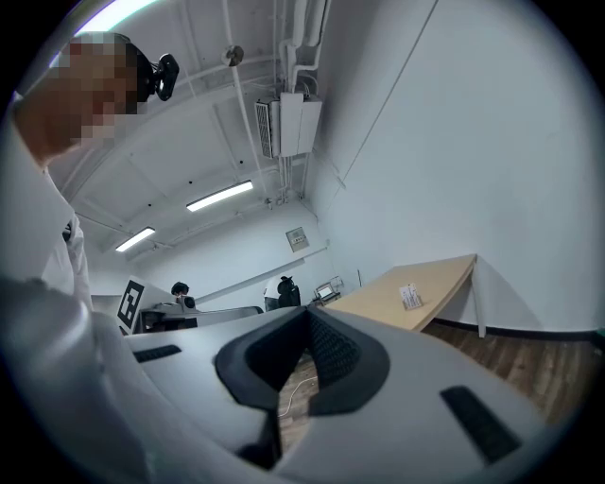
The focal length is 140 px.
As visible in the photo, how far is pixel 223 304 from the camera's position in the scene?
3089mm

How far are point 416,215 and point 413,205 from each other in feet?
0.295

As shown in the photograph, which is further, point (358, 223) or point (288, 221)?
point (288, 221)

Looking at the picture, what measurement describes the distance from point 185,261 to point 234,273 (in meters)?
1.491

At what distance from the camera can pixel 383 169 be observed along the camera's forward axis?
1.233 metres

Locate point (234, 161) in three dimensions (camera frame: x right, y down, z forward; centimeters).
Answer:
(-127.0, -138.0, 220.1)

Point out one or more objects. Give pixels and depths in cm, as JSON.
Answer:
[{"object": "holder", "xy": [411, 298], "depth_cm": 65.1}]

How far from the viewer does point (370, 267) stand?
2163mm

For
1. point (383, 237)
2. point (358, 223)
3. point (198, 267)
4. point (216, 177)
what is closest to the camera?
point (383, 237)

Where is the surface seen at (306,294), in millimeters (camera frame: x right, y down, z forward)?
(12, 1380, 3375)

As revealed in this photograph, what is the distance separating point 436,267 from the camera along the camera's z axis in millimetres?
910

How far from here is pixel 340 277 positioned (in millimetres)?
3510

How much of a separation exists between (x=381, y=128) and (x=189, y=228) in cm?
422.6

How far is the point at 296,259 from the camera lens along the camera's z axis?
11.482 ft

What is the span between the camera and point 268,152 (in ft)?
6.114

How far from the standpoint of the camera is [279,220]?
365.4 cm

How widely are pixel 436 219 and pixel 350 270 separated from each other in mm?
2211

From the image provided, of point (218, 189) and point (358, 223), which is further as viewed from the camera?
point (218, 189)
